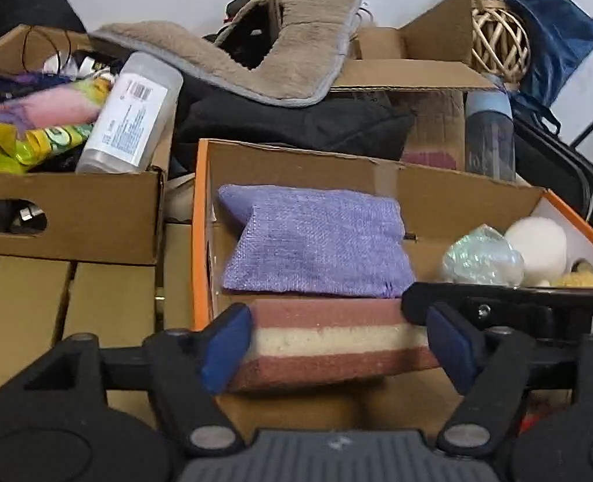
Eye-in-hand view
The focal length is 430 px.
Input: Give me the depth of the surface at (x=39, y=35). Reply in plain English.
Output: About 15.8 inches.
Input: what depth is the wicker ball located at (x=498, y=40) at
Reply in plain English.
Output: The wicker ball located at (x=498, y=40) sits about 27.7 inches away.
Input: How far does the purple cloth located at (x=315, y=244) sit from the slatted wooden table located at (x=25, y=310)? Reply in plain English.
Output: About 7.4 inches, straight-line.
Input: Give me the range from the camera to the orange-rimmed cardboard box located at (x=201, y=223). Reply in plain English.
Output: 8.0 inches, roughly.
